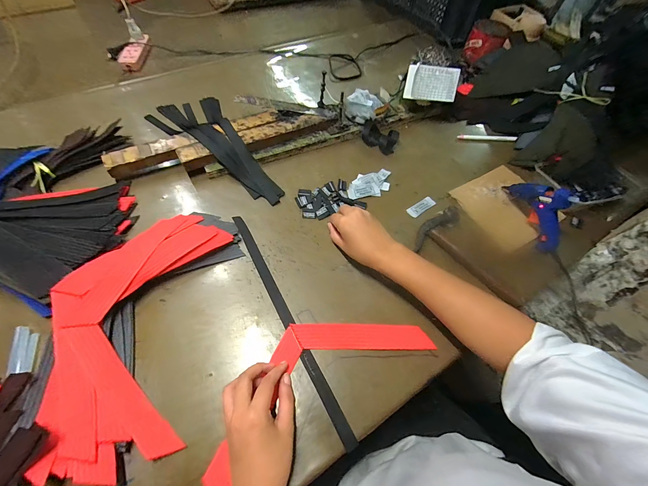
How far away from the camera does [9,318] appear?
0.39m

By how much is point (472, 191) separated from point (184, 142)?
0.55 m

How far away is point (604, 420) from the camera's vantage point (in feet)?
0.70

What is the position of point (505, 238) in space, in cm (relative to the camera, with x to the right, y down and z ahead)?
(34.3, -0.8, 52.8)

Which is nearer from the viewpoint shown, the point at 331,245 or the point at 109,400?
the point at 109,400

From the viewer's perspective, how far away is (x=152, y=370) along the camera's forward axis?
0.35m

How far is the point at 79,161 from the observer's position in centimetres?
50.6

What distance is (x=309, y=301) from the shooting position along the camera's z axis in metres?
0.42

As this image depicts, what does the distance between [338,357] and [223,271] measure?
21.1 centimetres

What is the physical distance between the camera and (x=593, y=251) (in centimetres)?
50.9

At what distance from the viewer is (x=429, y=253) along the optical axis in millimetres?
482

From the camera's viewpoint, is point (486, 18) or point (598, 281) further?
point (486, 18)

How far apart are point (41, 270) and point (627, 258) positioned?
840 millimetres

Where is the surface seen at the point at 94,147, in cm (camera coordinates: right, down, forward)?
(-43.0, -17.9, 52.3)

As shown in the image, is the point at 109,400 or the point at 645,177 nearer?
the point at 109,400

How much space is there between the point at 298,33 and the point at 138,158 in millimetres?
928

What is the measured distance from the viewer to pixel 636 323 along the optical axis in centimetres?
41.9

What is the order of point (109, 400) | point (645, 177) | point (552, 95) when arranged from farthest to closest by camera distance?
point (645, 177) > point (552, 95) > point (109, 400)

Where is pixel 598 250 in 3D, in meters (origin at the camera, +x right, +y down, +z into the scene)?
(0.489, 0.014, 0.497)

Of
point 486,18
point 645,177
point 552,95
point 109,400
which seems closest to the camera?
point 109,400

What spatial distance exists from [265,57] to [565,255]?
0.86 meters

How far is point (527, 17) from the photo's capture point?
731 millimetres

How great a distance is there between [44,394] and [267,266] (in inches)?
11.21
